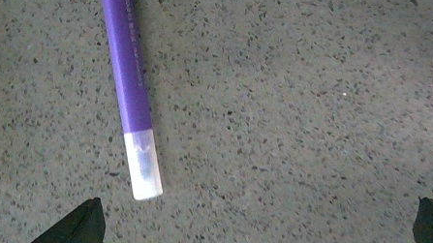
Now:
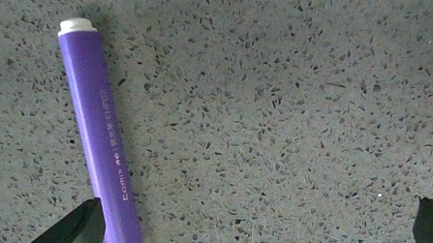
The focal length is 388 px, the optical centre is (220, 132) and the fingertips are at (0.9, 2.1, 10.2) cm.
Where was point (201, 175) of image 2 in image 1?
[200, 73]
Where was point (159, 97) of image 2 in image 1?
[170, 9]
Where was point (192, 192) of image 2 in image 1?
[193, 87]
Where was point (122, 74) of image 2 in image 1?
out of view
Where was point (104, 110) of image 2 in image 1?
[127, 13]
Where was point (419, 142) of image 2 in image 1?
[376, 52]
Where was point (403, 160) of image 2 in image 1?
[363, 65]
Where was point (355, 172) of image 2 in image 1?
[325, 75]
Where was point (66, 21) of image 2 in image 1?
out of view
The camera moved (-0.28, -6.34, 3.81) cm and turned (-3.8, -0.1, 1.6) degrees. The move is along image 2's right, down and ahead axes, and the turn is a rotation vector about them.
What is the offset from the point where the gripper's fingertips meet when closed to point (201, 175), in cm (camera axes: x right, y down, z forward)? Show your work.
Same point in image 1: (200, 73)
Lens distortion: small
Corrected for the turn = (200, 73) rotated by (3.8, 0.1, -1.6) degrees = (198, 47)
Shift in y = 47 − 175 = -128 px
Pixels from centre = 47 − 132 = -85 px
Depth = (focal length × move down − pixels from centre × move ahead) / shift = (388 × (-6.34) − (-85) × 3.81) / (-128) = (-2459.92 − (-323.85)) / (-128) = -2136.07 / (-128) = 16.7 cm
Right of the camera = (x − centre x) × depth / focal length = (201 − 220) × 16.7 / 388 = -0.8 cm
Down from the camera = (y − centre y) × depth / focal length = (175 − 132) × 16.7 / 388 = 1.9 cm
Offset = (right, down, depth) − fingertips = (-0.8, 1.9, 16.7) − (0.9, 2.1, 10.2) = (-1.7, -0.2, 6.5) cm
If I closed now, would that point be between the fingertips? no
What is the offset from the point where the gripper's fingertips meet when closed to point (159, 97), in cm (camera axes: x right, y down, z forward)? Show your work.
Same point in image 1: (170, 9)
Lens distortion: small
Corrected for the turn = (170, 9) rotated by (3.8, 0.1, -1.6) degrees = (166, -18)
Shift in y = -18 − 97 = -115 px
Pixels from centre = -18 − 132 = -150 px
Depth = (focal length × move down − pixels from centre × move ahead) / shift = (388 × (-6.34) − (-150) × 3.81) / (-115) = (-2459.92 − (-571.5)) / (-115) = -1888.42 / (-115) = 16.4 cm
Right of the camera = (x − centre x) × depth / focal length = (159 − 220) × 16.4 / 388 = -2.6 cm
Down from the camera = (y − centre y) × depth / focal length = (97 − 132) × 16.4 / 388 = -1.5 cm
Offset = (right, down, depth) − fingertips = (-2.6, -1.5, 16.4) − (0.9, 2.1, 10.2) = (-3.5, -3.6, 6.2) cm
If I closed now, would that point be between the fingertips? no
